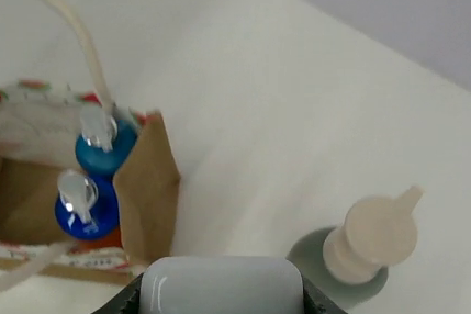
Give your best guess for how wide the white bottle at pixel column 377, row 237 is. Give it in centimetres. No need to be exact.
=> 5 centimetres
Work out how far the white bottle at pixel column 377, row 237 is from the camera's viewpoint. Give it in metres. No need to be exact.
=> It's 0.28 metres away.
